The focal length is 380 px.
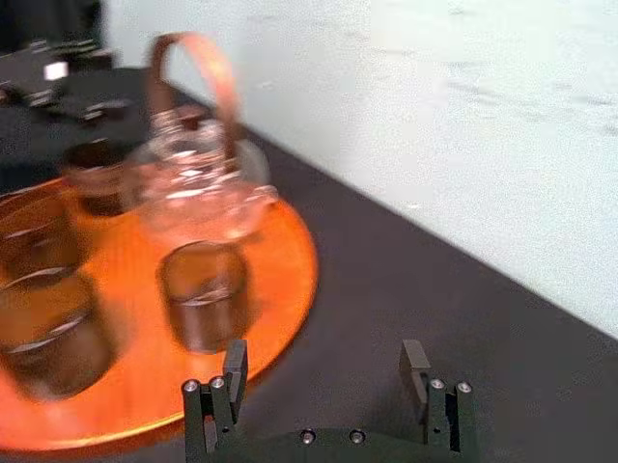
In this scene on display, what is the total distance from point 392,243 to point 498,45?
0.21 meters

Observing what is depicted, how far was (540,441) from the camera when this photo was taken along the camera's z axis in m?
0.26

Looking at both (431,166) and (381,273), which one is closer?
(381,273)

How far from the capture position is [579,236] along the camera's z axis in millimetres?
341

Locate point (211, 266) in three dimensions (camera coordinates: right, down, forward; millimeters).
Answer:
(-80, 24, 307)

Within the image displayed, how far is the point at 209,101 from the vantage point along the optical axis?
0.69 meters

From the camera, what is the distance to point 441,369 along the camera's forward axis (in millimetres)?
296

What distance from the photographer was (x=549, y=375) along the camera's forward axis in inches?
11.83

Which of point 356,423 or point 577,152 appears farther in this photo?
point 577,152

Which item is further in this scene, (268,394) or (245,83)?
(245,83)

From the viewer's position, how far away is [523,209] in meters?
0.37

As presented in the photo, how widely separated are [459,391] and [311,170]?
0.41 metres

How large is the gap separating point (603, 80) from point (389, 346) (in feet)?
0.87

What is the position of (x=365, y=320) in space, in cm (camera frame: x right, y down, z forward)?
(4.7, 7.2, 32.8)

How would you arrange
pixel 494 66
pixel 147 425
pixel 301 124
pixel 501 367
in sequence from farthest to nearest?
1. pixel 301 124
2. pixel 494 66
3. pixel 501 367
4. pixel 147 425

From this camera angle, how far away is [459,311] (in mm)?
346

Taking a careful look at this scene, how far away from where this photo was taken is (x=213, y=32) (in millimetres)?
630

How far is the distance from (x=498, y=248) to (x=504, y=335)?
110 mm

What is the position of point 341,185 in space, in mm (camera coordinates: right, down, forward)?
(39, -68, 497)

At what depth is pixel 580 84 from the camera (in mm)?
298

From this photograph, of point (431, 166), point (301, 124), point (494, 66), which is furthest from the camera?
point (301, 124)

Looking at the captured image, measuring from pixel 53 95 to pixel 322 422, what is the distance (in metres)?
0.35

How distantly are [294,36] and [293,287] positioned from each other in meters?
0.35
